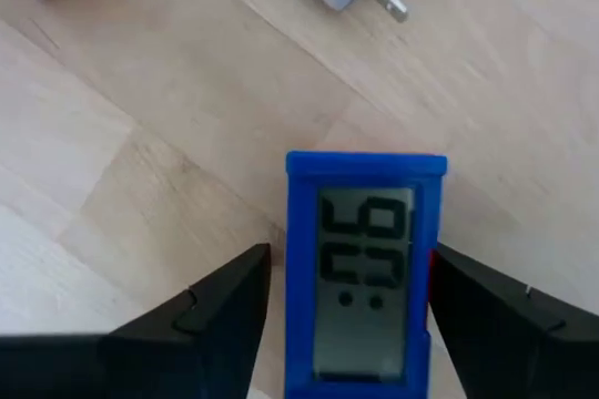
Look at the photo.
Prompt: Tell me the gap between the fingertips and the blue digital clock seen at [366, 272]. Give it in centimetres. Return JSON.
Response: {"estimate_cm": 1.7}

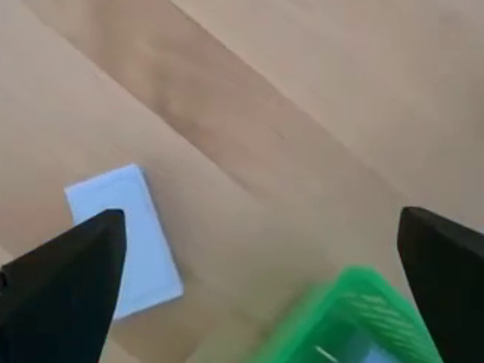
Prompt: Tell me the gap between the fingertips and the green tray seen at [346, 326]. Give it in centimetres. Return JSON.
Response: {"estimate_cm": 13.7}

